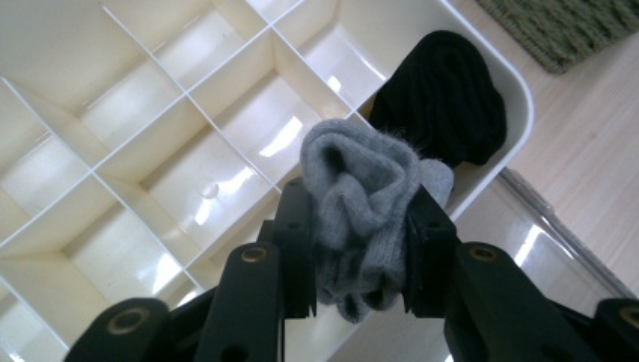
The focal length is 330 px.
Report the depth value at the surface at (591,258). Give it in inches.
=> The distance between the lens and the surface at (591,258) is 8.9 in.
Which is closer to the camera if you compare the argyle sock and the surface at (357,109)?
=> I'd need a view that shows the argyle sock, and this one doesn't.
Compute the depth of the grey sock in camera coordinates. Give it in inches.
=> The depth of the grey sock is 3.3 in.
